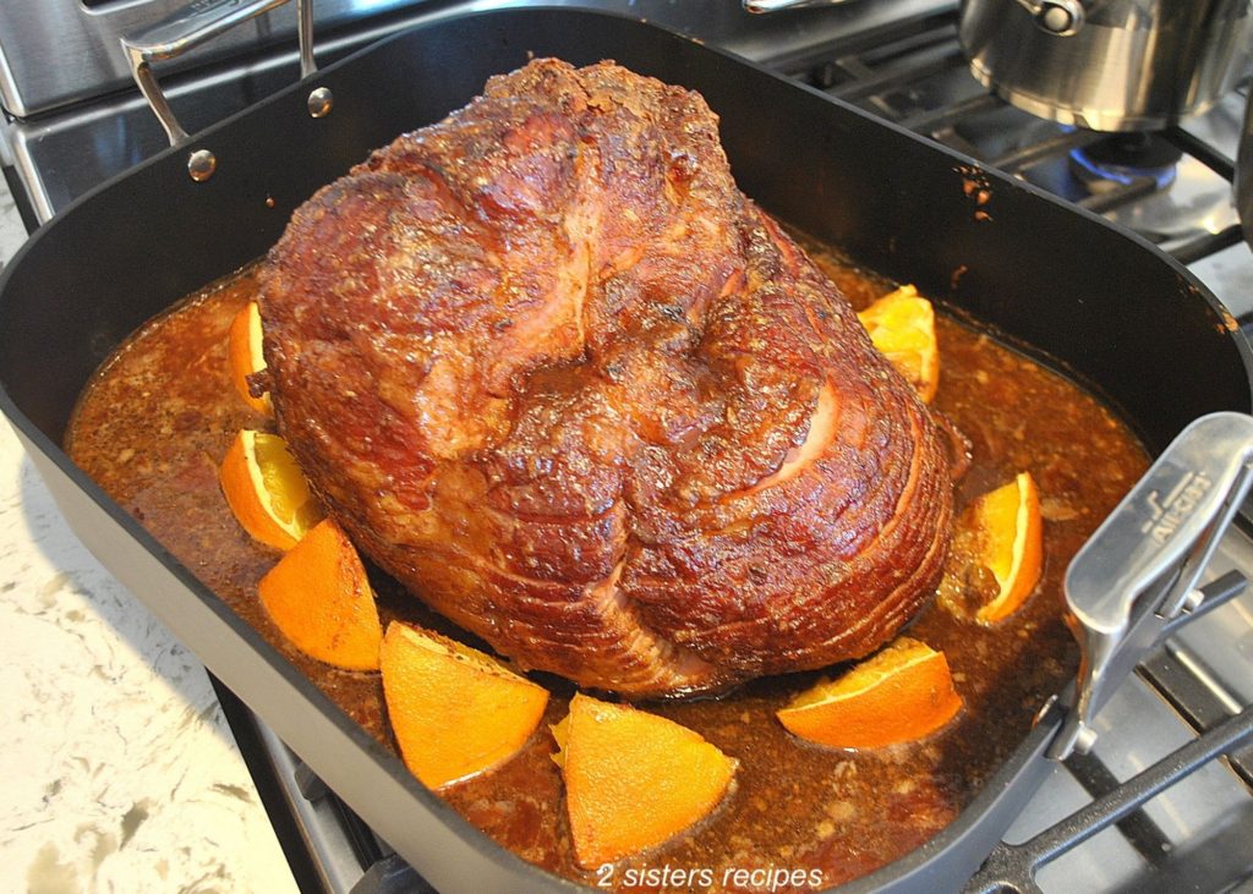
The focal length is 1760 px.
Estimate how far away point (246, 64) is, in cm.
92.6
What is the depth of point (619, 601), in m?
0.699
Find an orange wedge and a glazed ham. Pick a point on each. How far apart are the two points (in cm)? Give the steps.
Orange wedge: at (879, 700), depth ≈ 72.1 cm
Glazed ham: at (602, 396), depth ≈ 68.7 cm
Difference across the image ≈ 16.7 cm
Depth difference = 72.1 − 68.7 = 3.4 cm
Distance = √(difference across the image² + depth difference²) = √(16.7² + 3.4²) = 17.0 cm
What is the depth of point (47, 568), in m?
0.818
